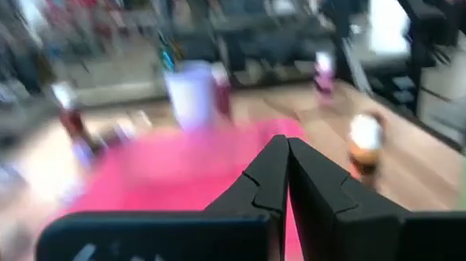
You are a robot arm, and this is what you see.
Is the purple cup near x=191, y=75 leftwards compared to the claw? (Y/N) Y
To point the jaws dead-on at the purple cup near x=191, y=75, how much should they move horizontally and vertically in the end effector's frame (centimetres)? left 11.9 centimetres; down 7.8 centimetres
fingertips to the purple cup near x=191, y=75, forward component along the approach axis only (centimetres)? 36.5 centimetres
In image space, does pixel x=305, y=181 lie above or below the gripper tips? below
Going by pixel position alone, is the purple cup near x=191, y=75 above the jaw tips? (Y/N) Y
